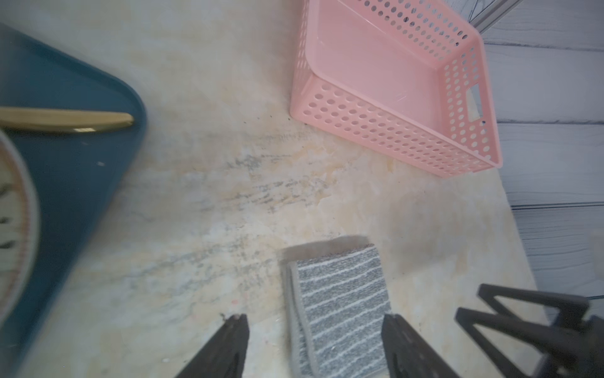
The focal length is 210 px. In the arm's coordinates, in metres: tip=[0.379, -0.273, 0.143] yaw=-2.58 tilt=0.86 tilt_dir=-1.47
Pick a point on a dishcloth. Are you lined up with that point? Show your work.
Dishcloth: at (336, 293)
Where the gripper would land, going straight down: (246, 286)
Error right in the image ≈ 0.093 m
Error up in the image ≈ -0.009 m
Image right, in the arm's axes = (cos(yaw), sin(yaw)) = (cos(-2.58), sin(-2.58)) = (-0.846, -0.533)
Image up, in the arm's axes = (-sin(yaw), cos(yaw)) = (0.533, -0.846)
Move = error right × image right + error up × image up = 0.093 × (-0.846, -0.533) + (-0.009) × (0.533, -0.846) = (-0.083, -0.042) m
New position = tip + move = (0.379, -0.273) + (-0.083, -0.042) = (0.296, -0.315) m
Length of the move = √((-0.083)² + (-0.042)²) = 0.093 m
Lined up (within 0.02 m)? 0.093 ≥ 0.02, so no
